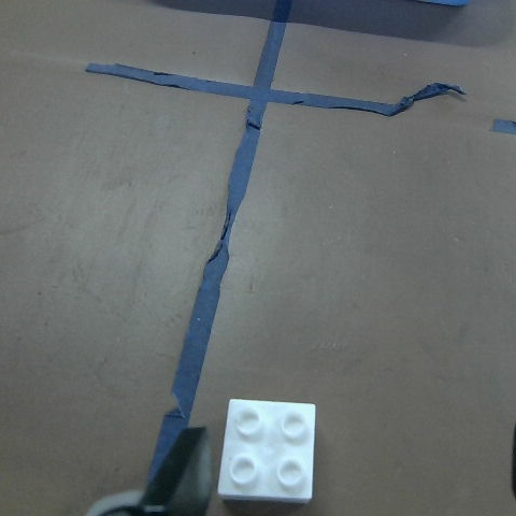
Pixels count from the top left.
Are the gripper and the loose block at pixel 268,452 aligned to within 0.013 meters? Reply YES or NO.
Answer: NO
What's the range from the camera to the loose block at pixel 268,452? Measure in m. Roughly is fine.
Answer: 0.17 meters
